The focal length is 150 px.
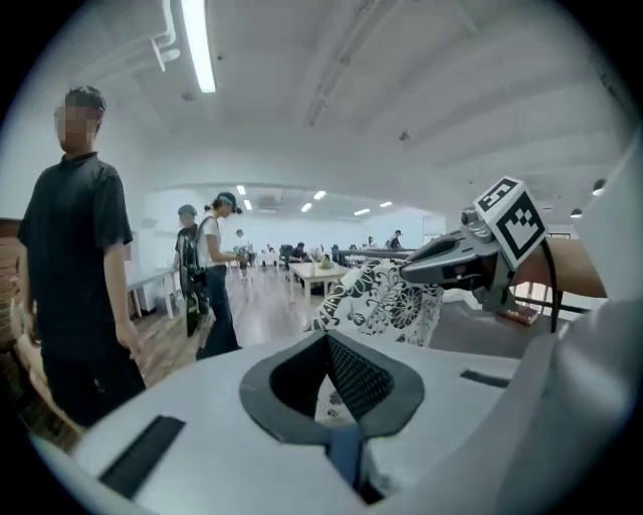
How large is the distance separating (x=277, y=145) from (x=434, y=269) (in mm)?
3027

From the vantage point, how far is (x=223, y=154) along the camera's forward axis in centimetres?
198.2

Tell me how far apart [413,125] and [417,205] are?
200.2 centimetres

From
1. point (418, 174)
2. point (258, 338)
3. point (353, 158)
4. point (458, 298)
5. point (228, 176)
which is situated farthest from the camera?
point (418, 174)

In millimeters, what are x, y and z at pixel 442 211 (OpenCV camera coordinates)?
(3759, -1403, 3966)

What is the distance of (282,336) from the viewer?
5.818ft

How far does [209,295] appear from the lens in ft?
3.379

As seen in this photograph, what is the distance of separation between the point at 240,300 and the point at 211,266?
7.470 feet

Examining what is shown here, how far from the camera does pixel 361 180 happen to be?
9.596 ft

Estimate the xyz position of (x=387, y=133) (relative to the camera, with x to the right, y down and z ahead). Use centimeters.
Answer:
(138.2, -265.0, 260.1)

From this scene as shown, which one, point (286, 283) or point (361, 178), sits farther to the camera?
point (286, 283)

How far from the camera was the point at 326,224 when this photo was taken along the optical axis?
5.180 m

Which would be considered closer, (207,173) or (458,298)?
(458,298)

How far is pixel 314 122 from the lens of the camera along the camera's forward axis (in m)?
2.300

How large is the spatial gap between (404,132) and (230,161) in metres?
2.866

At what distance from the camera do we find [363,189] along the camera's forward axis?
2.977 m

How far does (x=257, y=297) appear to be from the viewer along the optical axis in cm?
318.3
